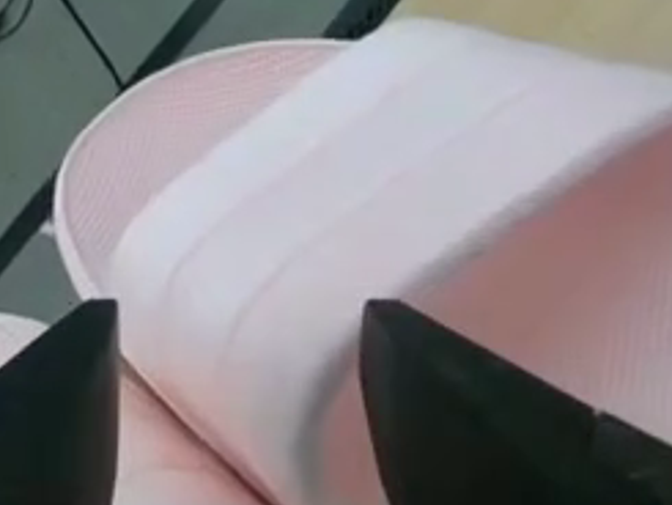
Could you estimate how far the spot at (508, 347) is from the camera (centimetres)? Looks like 14.2 centimetres.
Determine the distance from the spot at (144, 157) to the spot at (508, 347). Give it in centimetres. Best guess: 7.1 centimetres.
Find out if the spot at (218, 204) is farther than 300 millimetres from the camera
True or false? false
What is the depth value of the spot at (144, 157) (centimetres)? Depth: 16.1 centimetres.
